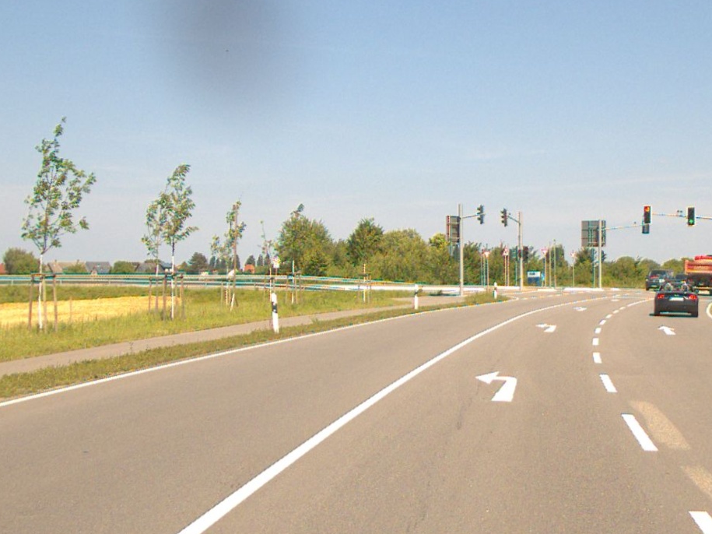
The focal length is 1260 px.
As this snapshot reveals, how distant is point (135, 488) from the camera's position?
898 cm

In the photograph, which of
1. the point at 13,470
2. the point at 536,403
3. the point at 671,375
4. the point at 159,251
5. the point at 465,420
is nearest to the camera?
the point at 13,470

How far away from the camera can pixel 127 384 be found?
17417 mm

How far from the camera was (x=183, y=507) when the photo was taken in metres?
8.30

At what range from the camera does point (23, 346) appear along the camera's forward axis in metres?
32.6

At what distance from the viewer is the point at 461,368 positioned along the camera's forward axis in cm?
2085

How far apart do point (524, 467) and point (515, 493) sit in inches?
48.8

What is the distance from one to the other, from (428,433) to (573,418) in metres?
2.26

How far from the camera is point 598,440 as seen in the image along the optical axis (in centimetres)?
1179

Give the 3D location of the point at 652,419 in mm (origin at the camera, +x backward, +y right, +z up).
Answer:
(-13636, 3266, -1598)

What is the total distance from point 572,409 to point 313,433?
3875 mm

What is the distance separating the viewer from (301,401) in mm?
15323

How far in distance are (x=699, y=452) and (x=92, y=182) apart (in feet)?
95.4

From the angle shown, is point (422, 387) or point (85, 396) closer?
point (85, 396)

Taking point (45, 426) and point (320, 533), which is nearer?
point (320, 533)

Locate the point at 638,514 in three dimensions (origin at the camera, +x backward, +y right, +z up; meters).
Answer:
(-8.03, 1.83, -1.53)

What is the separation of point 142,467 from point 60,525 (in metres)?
2.34

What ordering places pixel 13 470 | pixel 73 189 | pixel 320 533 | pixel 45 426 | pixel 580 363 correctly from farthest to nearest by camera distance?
pixel 73 189 > pixel 580 363 > pixel 45 426 > pixel 13 470 > pixel 320 533

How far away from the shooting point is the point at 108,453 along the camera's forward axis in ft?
35.2

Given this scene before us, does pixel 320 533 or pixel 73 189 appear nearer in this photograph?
pixel 320 533

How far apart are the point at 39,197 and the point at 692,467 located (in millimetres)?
29506

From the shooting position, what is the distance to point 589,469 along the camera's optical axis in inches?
392

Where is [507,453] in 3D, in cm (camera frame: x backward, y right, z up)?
(-1091, 133, -155)
